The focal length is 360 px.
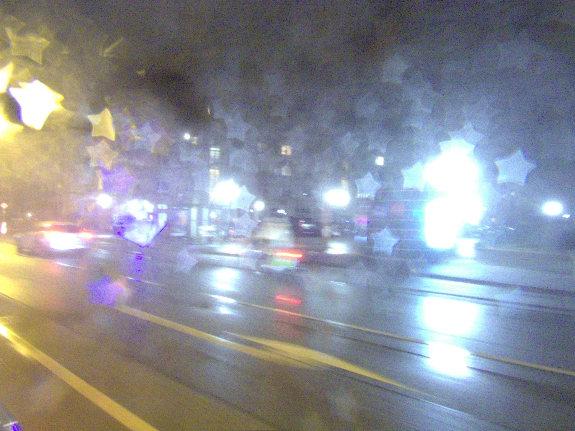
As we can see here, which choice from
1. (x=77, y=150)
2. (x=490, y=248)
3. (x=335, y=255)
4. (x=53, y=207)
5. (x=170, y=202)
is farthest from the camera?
(x=53, y=207)

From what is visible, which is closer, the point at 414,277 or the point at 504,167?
the point at 414,277

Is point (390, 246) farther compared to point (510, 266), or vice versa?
point (390, 246)

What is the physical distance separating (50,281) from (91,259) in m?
5.61

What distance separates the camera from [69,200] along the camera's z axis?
4674 centimetres

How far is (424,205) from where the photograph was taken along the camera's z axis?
13747 millimetres

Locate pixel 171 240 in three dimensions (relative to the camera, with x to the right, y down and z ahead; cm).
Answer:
(-923, 194, 2807)

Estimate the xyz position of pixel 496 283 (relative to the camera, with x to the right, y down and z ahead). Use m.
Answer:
(5.65, 1.80, 10.10)

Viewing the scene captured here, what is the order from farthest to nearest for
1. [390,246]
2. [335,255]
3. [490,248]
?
[490,248] → [335,255] → [390,246]

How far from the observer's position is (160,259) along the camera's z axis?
17640mm

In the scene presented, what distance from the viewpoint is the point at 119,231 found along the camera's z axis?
35448 millimetres

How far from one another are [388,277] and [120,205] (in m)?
38.3

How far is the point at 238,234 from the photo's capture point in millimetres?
30647

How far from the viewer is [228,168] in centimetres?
4848

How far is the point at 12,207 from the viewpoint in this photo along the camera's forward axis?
6911 cm

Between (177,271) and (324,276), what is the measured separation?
522 cm

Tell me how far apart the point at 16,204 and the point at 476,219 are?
257 feet

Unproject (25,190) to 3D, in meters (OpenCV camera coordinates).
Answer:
(-47.38, -4.36, 62.07)

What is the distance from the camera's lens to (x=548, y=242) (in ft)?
68.7

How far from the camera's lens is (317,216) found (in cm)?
5542

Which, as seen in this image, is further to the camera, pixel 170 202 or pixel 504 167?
pixel 170 202

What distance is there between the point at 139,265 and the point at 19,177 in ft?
223

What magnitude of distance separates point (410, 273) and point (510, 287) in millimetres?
2897
